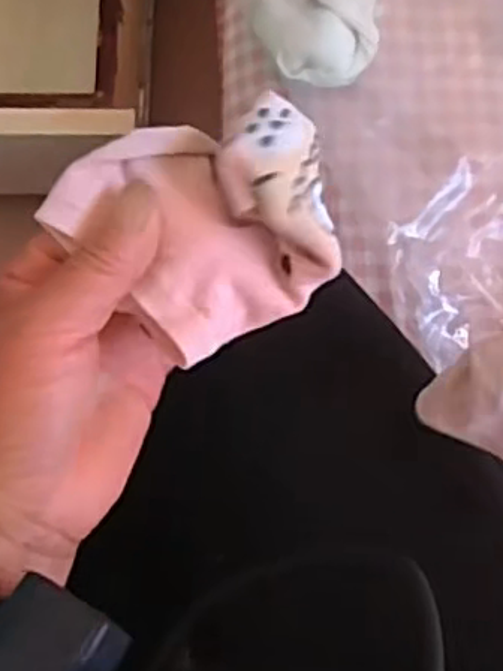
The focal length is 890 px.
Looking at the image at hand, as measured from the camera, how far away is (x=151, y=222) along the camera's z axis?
0.30 meters

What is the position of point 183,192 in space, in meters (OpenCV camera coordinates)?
(-0.023, -0.049, 0.302)

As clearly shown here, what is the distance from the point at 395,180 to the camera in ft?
1.70

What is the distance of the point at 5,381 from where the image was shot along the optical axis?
0.943ft

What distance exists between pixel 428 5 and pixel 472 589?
0.34 m

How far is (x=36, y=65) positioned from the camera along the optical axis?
81.2 cm

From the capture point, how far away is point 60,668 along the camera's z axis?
258mm

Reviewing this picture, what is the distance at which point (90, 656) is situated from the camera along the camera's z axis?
0.855 feet

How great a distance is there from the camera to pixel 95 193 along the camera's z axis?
0.993 feet

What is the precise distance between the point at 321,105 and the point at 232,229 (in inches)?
9.70

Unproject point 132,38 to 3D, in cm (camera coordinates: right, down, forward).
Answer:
(-9.5, -23.8, 70.2)

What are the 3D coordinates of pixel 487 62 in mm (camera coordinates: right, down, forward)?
(145, -169, 530)

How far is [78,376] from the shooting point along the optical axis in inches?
11.45

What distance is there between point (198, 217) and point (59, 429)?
8.2 centimetres

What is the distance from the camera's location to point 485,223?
0.52 meters

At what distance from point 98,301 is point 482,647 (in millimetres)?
231

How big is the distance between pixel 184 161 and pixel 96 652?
15.6 cm
